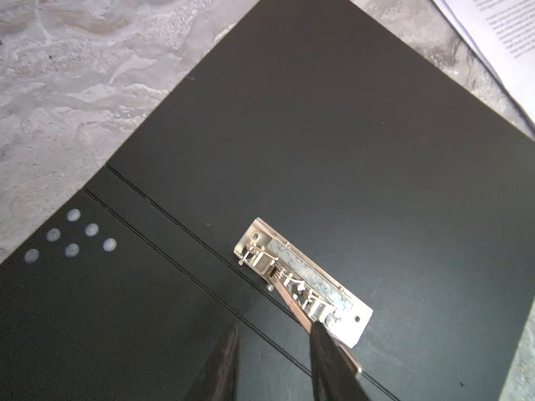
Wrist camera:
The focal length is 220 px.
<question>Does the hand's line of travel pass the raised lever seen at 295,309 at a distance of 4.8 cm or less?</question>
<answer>Yes.</answer>
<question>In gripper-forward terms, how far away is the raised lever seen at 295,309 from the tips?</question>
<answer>0.026 m.</answer>
